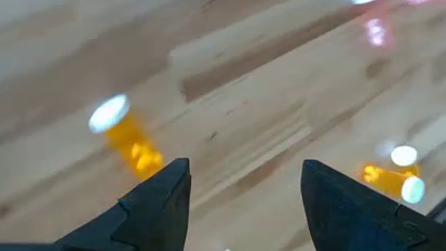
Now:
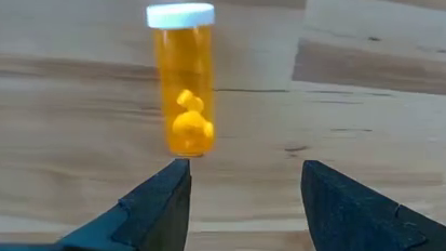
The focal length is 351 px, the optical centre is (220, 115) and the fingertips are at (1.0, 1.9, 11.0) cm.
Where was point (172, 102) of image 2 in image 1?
[129, 157]
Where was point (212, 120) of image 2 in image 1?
[158, 150]
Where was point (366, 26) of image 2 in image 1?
[212, 50]
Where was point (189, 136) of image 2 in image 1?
[152, 170]
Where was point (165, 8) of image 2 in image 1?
[99, 113]
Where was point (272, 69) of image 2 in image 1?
[174, 104]
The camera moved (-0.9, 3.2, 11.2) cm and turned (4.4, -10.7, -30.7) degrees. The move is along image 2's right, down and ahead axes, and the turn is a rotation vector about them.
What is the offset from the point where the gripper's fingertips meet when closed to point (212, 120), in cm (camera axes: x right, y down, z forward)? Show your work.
In image 1: (158, 150)
Lens distortion: small
With the camera's turn undone = (158, 150) rotated by (-4.4, 10.7, 30.7) degrees = (205, 156)
Parallax in y = 156 - 120 = 36 px
Pixels from centre = 156 - 115 = 41 px
Depth = (focal length · move down - pixels from centre · move ahead) / parallax = (351 · 3.2 - 41 · 11.2) / 36 = (1123.2 - 459.2) / 36 = 664 / 36 = 18.4 cm
Right of the camera = (x - centre x) · depth / focal length = (212 - 220) · 18.4 / 351 = -0.4 cm
Down from the camera = (y - centre y) · depth / focal length = (120 - 115) · 18.4 / 351 = 0.3 cm
Offset = (right, down, depth) - fingertips = (-0.4, 0.3, 18.4) - (1.0, 1.9, 11.0) = (-1.4, -1.6, 7.4) cm
Between the fingers? no
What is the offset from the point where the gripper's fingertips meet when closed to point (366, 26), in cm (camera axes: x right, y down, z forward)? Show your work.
In image 1: (212, 50)
Lens distortion: small
With the camera's turn undone = (212, 50) rotated by (-4.4, 10.7, 30.7) degrees = (303, 98)
Parallax in y = 98 - 26 = 72 px
Pixels from centre = 98 - 115 = -17 px
Depth = (focal length · move down - pixels from centre · move ahead) / parallax = (351 · 3.2 - (-17) · 11.2) / 72 = (1123.2 - (-190.4)) / 72 = 1313.6 / 72 = 18.2 cm
Right of the camera = (x - centre x) · depth / focal length = (366 - 220) · 18.2 / 351 = 7.6 cm
Down from the camera = (y - centre y) · depth / focal length = (26 - 115) · 18.2 / 351 = -4.6 cm
Offset = (right, down, depth) - fingertips = (7.6, -4.6, 18.2) - (1.0, 1.9, 11.0) = (6.6, -6.5, 7.2) cm
Between the fingers? no
